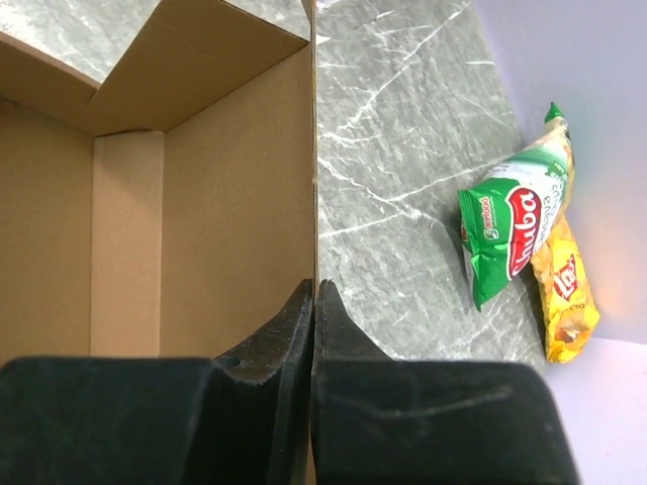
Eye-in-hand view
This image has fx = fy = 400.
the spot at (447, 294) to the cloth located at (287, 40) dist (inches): not found
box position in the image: (172, 203)
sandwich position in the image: no sandwich visible
